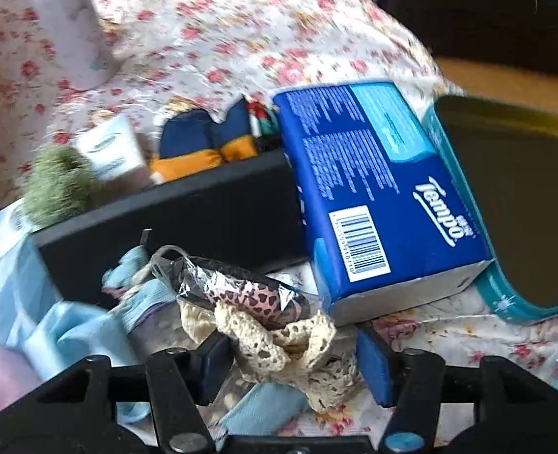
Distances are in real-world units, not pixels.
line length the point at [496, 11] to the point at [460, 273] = 42.5 in
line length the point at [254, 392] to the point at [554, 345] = 8.1 in
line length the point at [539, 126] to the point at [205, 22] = 16.3 in
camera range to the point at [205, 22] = 16.1 in
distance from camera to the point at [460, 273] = 7.1 in
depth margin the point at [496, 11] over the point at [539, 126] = 19.7 in
